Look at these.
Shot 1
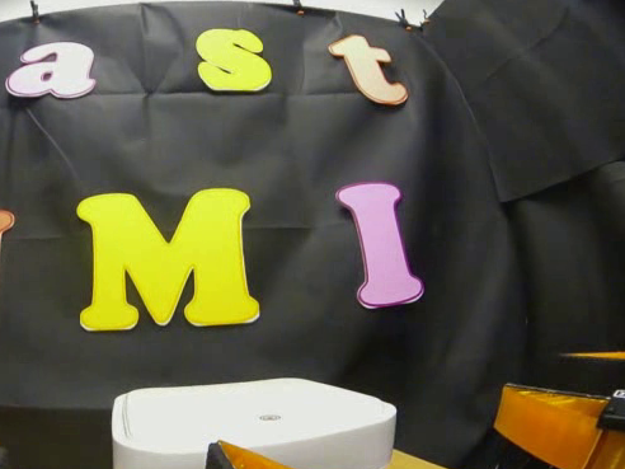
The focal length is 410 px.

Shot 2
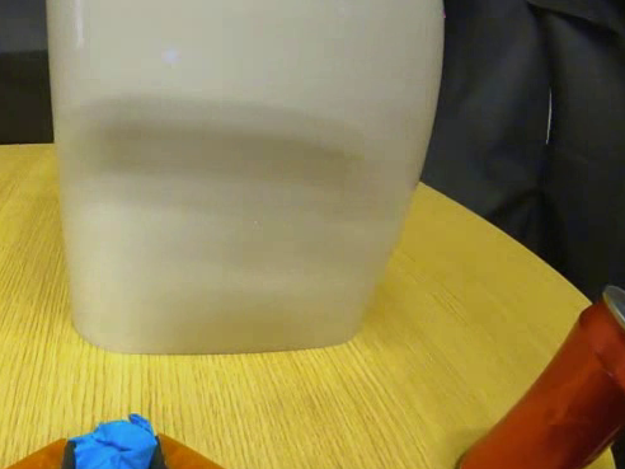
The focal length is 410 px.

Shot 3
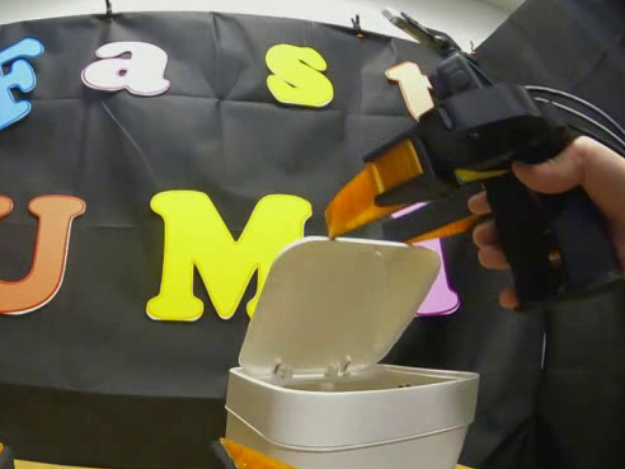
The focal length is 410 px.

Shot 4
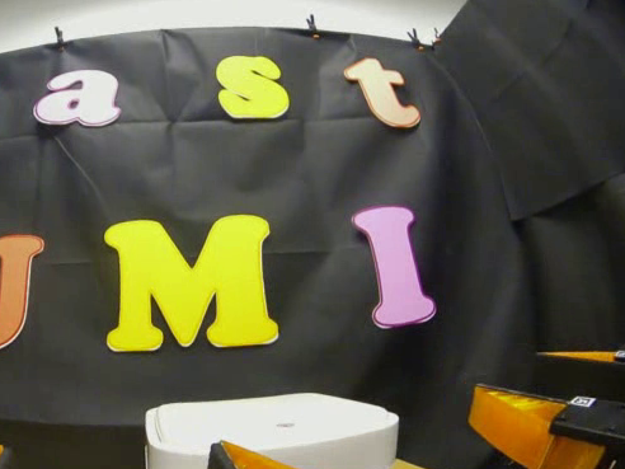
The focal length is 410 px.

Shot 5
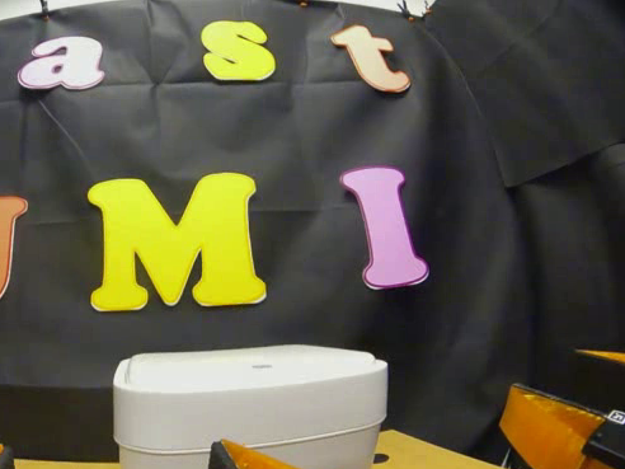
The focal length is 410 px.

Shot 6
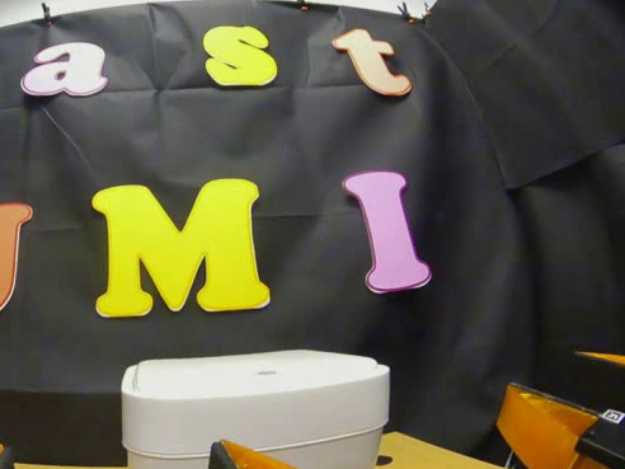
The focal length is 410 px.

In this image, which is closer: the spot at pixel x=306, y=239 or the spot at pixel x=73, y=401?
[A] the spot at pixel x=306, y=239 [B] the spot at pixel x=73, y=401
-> [B] the spot at pixel x=73, y=401
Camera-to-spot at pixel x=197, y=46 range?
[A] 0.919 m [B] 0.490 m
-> [A] 0.919 m
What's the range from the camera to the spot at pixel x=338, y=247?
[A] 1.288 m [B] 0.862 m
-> [B] 0.862 m
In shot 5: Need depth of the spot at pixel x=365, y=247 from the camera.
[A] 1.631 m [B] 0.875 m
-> [B] 0.875 m
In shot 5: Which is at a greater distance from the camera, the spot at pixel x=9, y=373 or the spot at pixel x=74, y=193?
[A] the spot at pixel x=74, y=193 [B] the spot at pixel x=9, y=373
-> [A] the spot at pixel x=74, y=193
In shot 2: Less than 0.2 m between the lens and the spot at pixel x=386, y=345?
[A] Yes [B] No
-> [B] No
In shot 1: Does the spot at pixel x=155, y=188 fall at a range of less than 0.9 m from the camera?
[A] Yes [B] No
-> [A] Yes
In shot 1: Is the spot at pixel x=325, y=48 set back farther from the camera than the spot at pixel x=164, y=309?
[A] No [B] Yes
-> [B] Yes
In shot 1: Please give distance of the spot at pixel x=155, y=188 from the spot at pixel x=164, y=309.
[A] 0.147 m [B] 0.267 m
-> [B] 0.267 m
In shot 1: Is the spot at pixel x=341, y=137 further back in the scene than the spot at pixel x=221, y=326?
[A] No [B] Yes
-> [B] Yes
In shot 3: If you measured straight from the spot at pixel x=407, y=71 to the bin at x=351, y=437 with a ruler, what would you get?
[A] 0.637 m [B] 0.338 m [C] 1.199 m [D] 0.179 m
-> [C] 1.199 m
